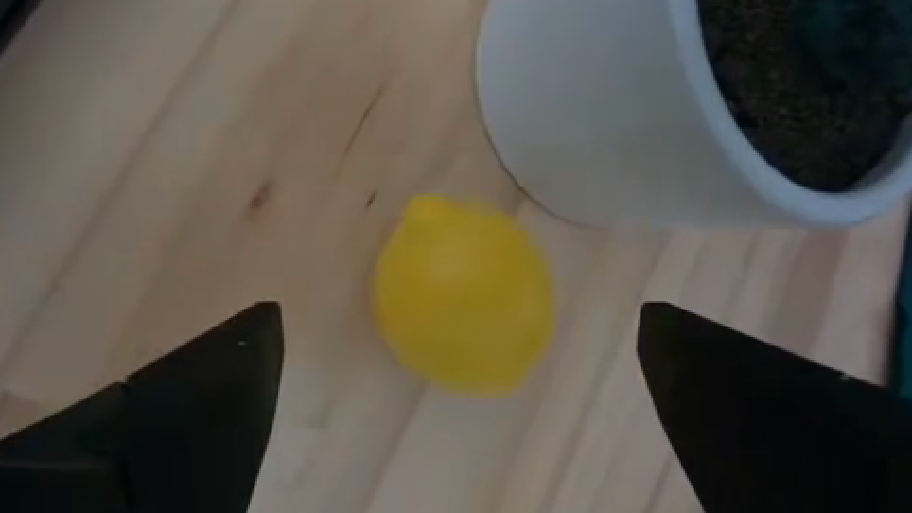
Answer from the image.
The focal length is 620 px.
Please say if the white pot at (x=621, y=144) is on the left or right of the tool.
Right, that's it.
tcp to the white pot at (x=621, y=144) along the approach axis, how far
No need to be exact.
4 centimetres.
